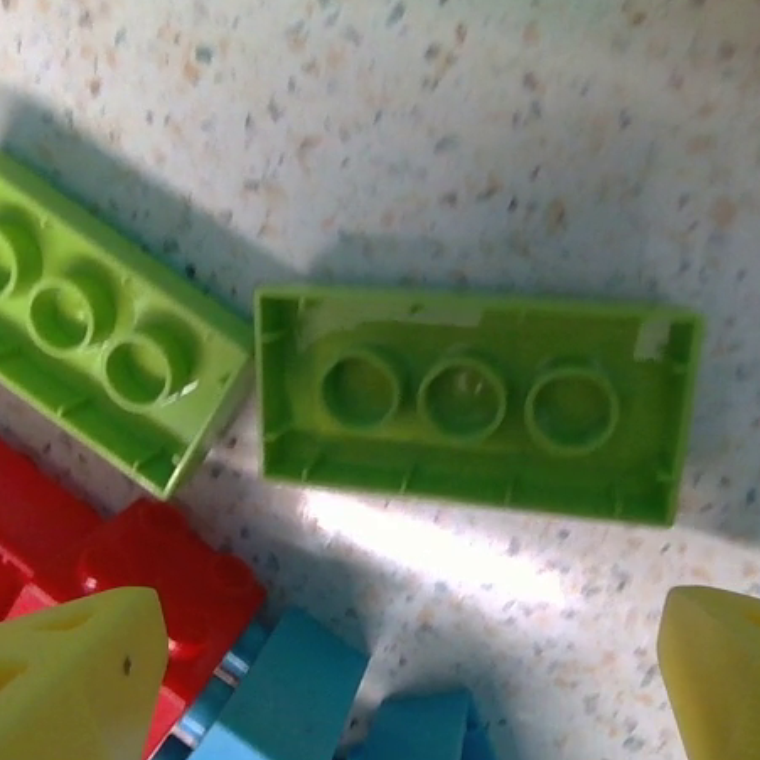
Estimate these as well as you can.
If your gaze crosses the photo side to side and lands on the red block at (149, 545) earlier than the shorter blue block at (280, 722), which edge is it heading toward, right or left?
right

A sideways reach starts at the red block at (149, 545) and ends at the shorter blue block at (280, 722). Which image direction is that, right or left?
right

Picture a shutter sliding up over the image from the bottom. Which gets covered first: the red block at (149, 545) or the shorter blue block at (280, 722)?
the shorter blue block

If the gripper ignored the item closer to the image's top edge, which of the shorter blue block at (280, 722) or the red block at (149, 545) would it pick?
the shorter blue block

